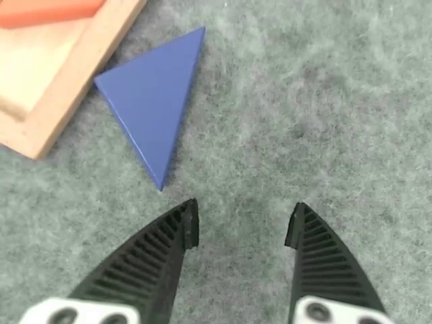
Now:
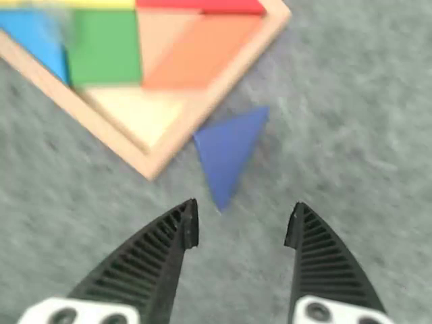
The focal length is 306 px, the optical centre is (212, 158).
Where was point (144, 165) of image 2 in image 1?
[21, 138]
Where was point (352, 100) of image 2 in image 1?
[315, 9]
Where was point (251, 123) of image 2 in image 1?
[179, 50]
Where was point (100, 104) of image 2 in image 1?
out of view
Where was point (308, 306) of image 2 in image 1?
on the gripper
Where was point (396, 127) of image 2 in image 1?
[378, 38]
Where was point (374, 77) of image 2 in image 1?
out of view
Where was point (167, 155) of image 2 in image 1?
[56, 116]
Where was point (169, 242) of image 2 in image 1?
on the gripper
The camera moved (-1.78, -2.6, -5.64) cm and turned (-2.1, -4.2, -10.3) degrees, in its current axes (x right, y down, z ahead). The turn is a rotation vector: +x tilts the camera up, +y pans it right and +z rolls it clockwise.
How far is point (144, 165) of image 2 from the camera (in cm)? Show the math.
In image 1: (21, 138)
Lens distortion: small
Without the rotation = (21, 138) rotated by (2.1, 4.2, 10.3) degrees = (57, 97)
Parallax in x = 57 - 144 = -87 px
Pixels from centre = 57 - 212 = -155 px
Depth = (focal length * move right - pixels from centre * move ahead) / parallax = (306 * (-1.78) - (-155) * (-5.64)) / (-87) = (-544.68 - 874.2) / (-87) = -1418.88 / (-87) = 16.3 cm
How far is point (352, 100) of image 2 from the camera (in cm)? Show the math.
In image 1: (315, 9)
Lens distortion: small
Without the rotation = (315, 9) rotated by (2.1, 4.2, 10.3) degrees = (370, 14)
Parallax in y = 14 - 100 = -86 px
Pixels from centre = 14 - 158 = -144 px
Depth = (focal length * move down - pixels from centre * move ahead) / parallax = (306 * (-2.6) - (-144) * (-5.64)) / (-86) = (-795.6 - 812.16) / (-86) = -1607.76 / (-86) = 18.7 cm
